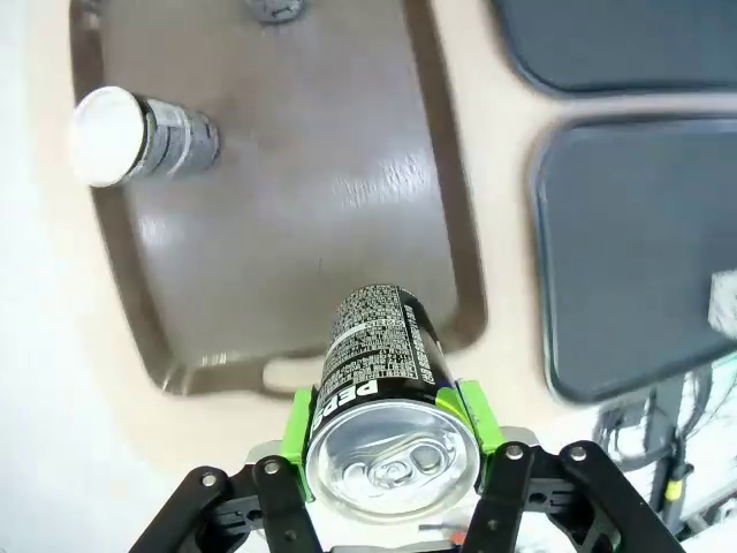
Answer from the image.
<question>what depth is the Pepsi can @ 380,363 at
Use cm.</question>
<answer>13 centimetres</answer>
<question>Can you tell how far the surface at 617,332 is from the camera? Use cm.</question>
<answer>33 centimetres</answer>
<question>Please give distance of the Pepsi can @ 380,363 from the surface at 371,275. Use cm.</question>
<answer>20 centimetres</answer>
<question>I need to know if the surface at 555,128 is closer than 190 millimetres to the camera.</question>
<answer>no</answer>
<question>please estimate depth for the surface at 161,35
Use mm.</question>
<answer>267 millimetres</answer>
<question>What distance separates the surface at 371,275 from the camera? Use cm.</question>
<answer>32 centimetres</answer>
